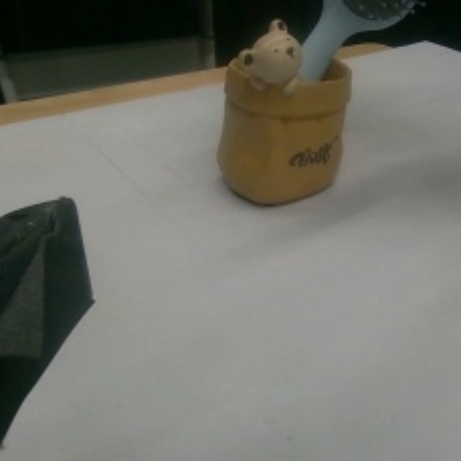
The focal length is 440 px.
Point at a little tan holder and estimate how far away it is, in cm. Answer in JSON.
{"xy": [282, 136], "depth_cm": 25.6}
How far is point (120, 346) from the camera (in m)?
0.19
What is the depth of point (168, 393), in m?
0.18
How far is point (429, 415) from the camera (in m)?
0.18
